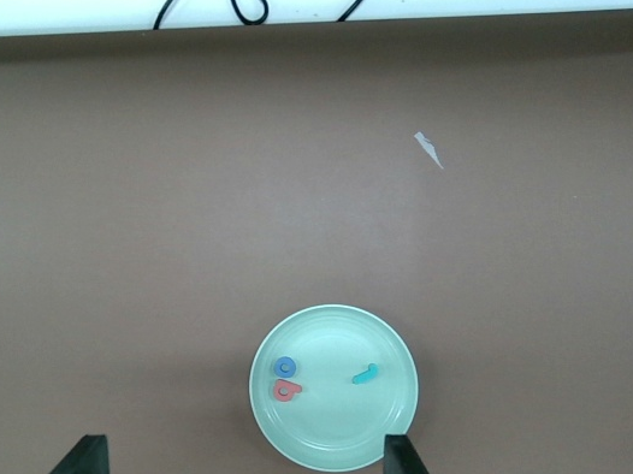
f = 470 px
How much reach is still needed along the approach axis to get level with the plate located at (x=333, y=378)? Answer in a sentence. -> Measured along the approach axis, the fingertips are short of the plate located at (x=333, y=378) by 15.6 inches.
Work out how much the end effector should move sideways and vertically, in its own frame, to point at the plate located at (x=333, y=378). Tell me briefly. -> Go 3.1 inches right and 4.2 inches down.
